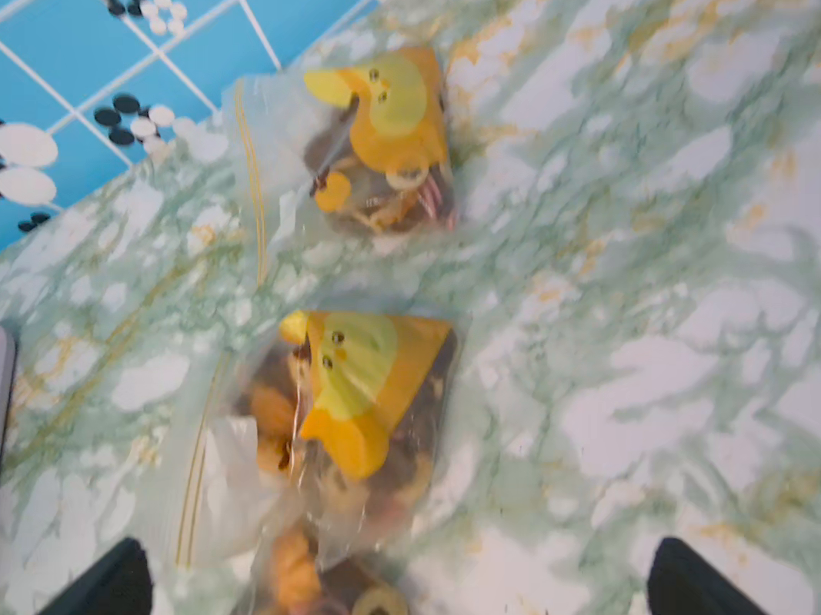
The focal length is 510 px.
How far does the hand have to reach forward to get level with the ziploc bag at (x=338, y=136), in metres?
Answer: Estimated 0.313 m.
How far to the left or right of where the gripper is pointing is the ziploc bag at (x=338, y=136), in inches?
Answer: For the ziploc bag at (x=338, y=136): 1.4 in to the left.
